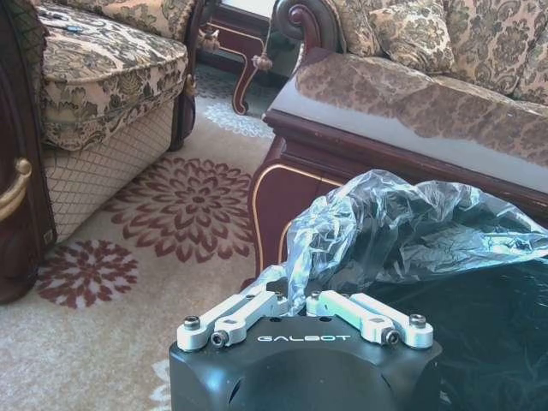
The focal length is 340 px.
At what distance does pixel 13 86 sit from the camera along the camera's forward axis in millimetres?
512

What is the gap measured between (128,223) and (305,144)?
2.059ft

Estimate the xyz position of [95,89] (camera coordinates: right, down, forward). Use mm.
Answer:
(-347, -234, 648)

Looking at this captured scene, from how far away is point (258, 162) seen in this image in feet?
4.738

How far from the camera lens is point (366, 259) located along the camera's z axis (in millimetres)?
240

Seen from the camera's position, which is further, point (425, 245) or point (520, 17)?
point (520, 17)

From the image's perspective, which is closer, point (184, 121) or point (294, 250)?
point (294, 250)

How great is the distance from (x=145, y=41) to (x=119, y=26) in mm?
107

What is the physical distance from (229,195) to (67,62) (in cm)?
64.5

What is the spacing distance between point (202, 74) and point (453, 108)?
179.0 centimetres

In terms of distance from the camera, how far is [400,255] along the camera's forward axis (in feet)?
0.823

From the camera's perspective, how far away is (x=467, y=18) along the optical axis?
71.92 inches

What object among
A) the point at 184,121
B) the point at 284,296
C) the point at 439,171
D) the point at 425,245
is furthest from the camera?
the point at 184,121

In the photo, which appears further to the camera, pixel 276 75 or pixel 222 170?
pixel 276 75

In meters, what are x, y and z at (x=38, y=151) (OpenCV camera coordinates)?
(-0.430, -0.106, 0.610)

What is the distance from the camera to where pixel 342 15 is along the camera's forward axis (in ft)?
4.947

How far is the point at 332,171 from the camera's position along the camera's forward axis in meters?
0.576

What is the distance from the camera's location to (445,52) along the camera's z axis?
1765mm

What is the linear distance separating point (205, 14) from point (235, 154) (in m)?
0.534

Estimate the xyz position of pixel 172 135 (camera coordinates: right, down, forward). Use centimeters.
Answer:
(-37.7, -27.5, 124.4)

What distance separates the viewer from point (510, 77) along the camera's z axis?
1.899 metres

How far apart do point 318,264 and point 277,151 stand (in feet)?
1.342

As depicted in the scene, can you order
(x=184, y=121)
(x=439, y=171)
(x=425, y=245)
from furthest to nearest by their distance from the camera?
(x=184, y=121), (x=439, y=171), (x=425, y=245)
